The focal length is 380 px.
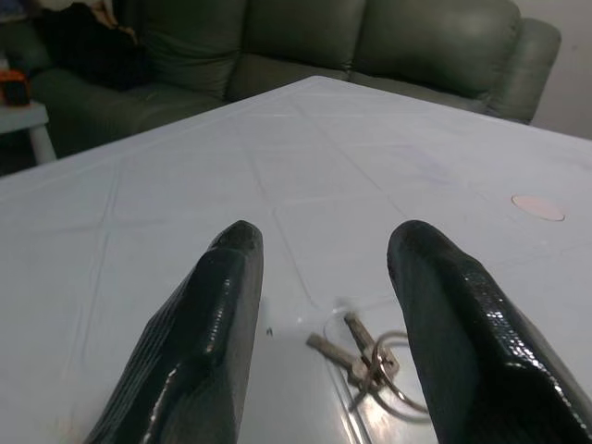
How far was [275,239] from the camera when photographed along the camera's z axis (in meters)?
0.264

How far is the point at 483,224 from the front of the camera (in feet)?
1.085

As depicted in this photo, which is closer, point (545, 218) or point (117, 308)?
point (117, 308)

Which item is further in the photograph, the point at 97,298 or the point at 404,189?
the point at 404,189

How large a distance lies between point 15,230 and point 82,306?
0.084 meters

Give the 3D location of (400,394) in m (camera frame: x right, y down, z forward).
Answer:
(0.050, 0.082, 0.174)

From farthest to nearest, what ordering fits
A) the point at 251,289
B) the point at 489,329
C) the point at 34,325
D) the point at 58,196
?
1. the point at 58,196
2. the point at 34,325
3. the point at 251,289
4. the point at 489,329

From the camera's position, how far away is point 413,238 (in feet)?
0.301

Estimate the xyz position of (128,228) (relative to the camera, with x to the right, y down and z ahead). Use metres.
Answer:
(-0.109, 0.006, 0.249)

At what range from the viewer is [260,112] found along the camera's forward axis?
509 millimetres

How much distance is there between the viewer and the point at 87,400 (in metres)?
0.153

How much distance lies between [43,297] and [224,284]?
0.562ft

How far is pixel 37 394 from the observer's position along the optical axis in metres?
0.153

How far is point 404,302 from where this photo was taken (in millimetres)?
95

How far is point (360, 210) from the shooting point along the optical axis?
0.318 metres

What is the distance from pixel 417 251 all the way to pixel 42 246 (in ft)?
0.734

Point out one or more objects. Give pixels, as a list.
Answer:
- ring (366, 357)

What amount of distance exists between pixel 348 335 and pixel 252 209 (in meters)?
0.132
